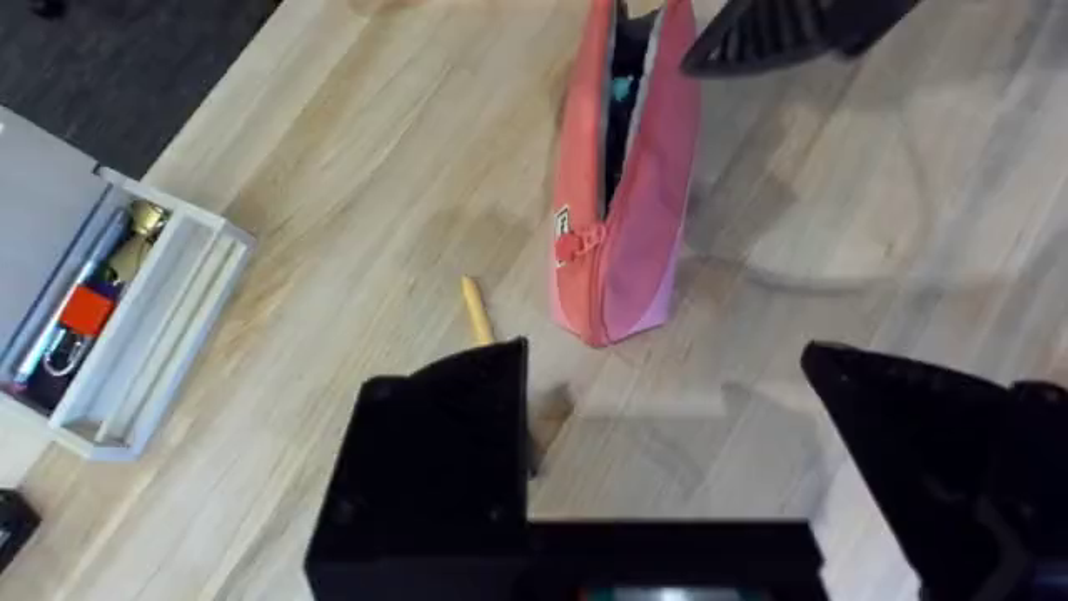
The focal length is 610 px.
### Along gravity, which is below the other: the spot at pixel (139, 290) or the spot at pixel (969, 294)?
The spot at pixel (969, 294).

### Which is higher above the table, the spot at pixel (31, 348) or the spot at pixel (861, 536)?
The spot at pixel (31, 348).

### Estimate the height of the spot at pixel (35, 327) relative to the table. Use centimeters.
3.9 centimetres.

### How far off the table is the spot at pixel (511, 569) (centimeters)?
31.5 centimetres.

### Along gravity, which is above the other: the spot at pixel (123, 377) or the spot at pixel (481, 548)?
The spot at pixel (481, 548).

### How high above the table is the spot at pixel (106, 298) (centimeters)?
3.8 centimetres.

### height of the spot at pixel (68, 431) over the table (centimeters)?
4.3 centimetres.

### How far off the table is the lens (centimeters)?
40.6 centimetres.

